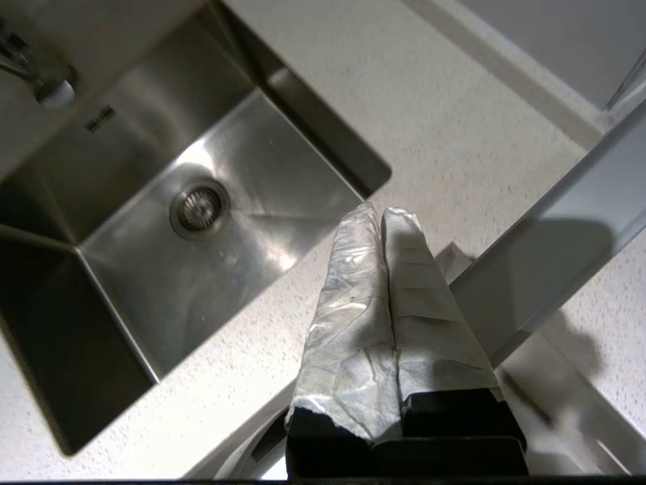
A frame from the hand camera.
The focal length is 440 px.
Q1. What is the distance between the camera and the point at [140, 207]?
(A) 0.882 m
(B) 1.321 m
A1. (A) 0.882 m

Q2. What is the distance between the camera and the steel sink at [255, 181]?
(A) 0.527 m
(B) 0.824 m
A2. (B) 0.824 m

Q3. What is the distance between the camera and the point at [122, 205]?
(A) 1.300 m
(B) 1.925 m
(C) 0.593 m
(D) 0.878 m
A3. (D) 0.878 m

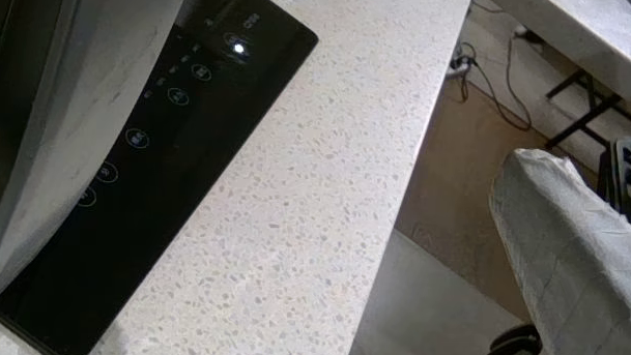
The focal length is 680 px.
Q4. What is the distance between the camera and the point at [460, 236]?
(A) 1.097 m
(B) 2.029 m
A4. (B) 2.029 m

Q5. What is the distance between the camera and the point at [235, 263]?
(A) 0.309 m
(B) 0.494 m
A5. (A) 0.309 m

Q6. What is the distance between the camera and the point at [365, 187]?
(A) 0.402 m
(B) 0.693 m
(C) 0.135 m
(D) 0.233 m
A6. (A) 0.402 m

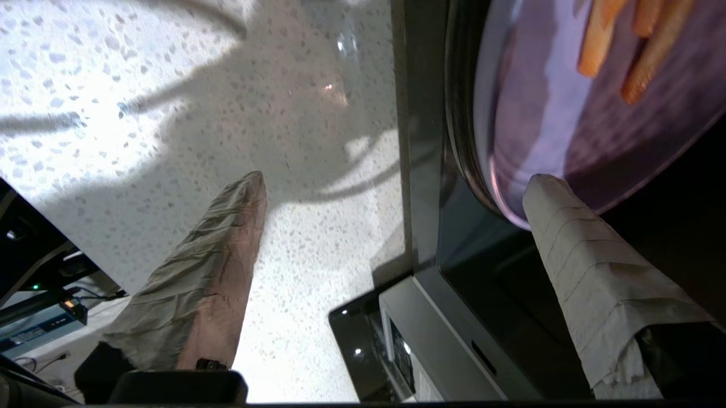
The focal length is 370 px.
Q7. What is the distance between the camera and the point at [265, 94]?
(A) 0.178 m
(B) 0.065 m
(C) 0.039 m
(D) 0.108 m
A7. (A) 0.178 m

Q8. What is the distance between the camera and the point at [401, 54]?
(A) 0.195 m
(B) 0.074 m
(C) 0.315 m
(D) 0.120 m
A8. (A) 0.195 m

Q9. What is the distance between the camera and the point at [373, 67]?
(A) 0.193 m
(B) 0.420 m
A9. (A) 0.193 m

